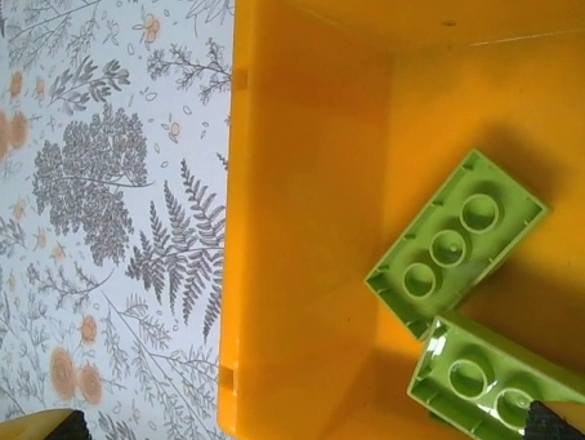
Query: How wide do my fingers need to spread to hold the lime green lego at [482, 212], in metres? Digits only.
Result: 0.031
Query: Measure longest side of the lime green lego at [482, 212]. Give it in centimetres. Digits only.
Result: 6.2
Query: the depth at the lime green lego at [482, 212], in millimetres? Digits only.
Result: 167
